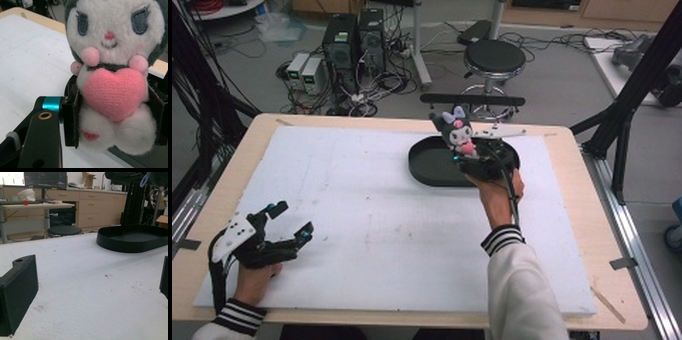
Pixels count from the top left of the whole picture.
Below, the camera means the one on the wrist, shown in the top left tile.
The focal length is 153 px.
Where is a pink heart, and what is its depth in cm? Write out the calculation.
Location: (116, 93)
Endpoints: (94, 71), (136, 108)
Span in the image = √((136 - 94)² + (108 - 71)²) = 56 px
Real span ≈ 2.8 cm
Distance = focal length · real span / span in the image = 153 · 2.8 / 56 = 7.6 cm
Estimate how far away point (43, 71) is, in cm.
33.3
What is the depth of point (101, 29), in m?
0.074
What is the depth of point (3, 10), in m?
1.939
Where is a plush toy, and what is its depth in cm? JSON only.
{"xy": [115, 63], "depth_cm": 7.9}
